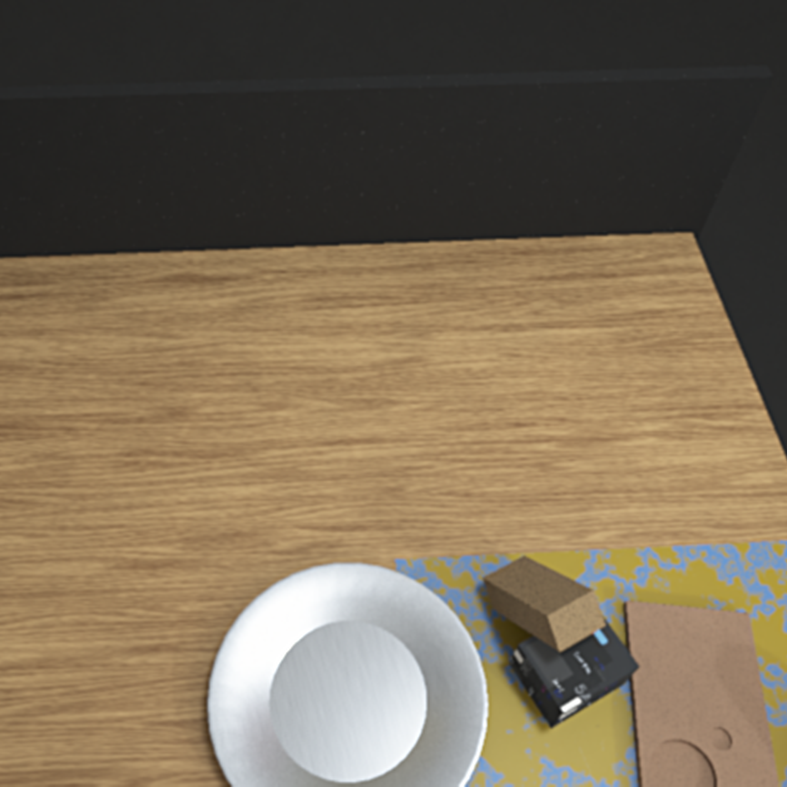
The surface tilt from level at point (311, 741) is 0°.
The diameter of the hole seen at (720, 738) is 19 mm.
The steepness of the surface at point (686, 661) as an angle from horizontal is 0°.
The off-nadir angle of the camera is 35°.
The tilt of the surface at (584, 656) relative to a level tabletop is 0°.
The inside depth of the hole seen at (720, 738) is 4 mm.
